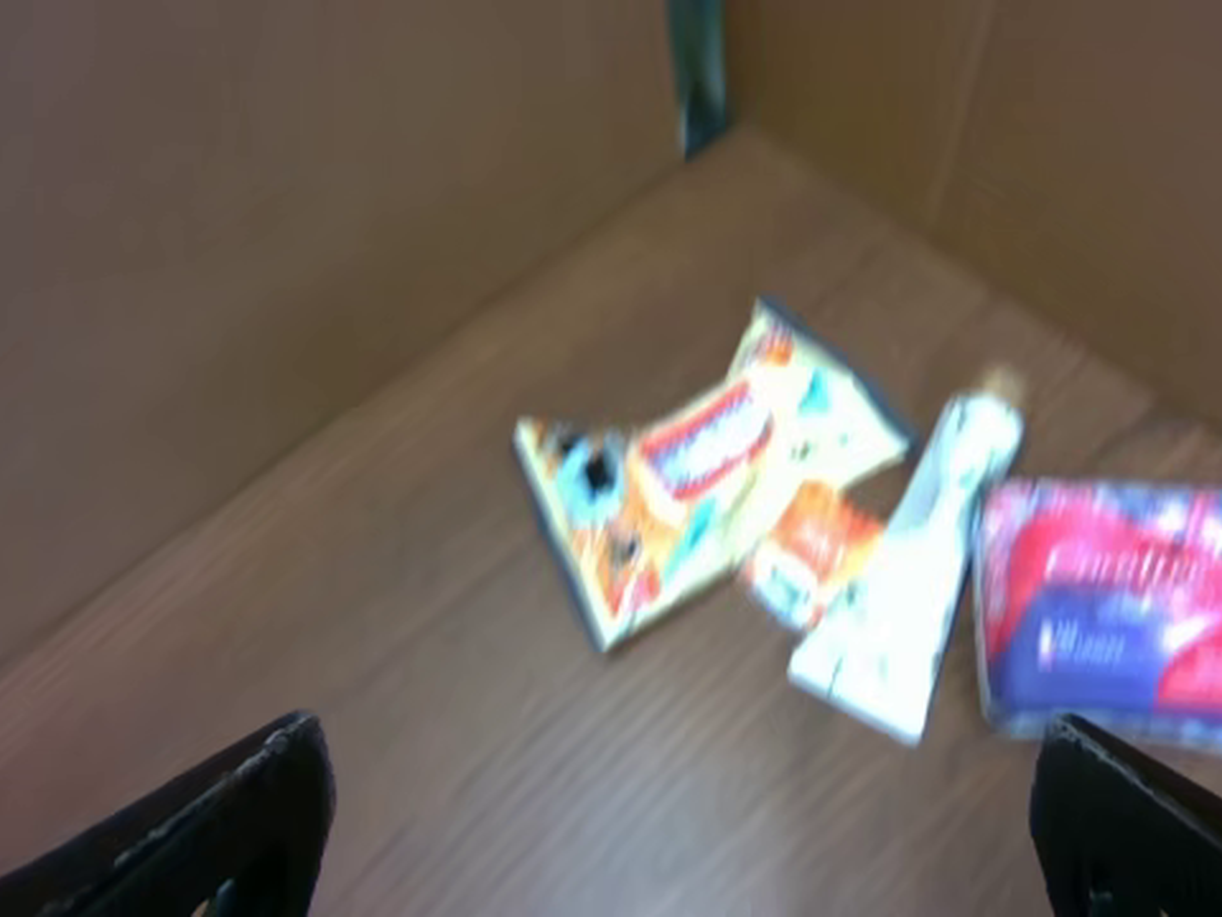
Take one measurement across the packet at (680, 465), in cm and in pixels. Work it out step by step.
Actual size ≈ 21.1 cm
Opposite edges: (551, 542), (849, 366)
Size in the image = √((849 − 551)² + (542 − 366)²) = 346 px
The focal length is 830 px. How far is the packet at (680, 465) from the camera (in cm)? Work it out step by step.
Distance from the camera = focal length × actual size ÷ size in the image = 830 × 21.1 ÷ 346 = 50.6 cm
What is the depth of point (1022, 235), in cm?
51.5
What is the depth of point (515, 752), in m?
0.460
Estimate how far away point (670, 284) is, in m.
0.603
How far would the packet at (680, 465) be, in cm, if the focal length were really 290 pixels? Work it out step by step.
Distance from the camera = focal length × actual size ÷ size in the image = 290 × 21.1 ÷ 346 = 17.7 cm
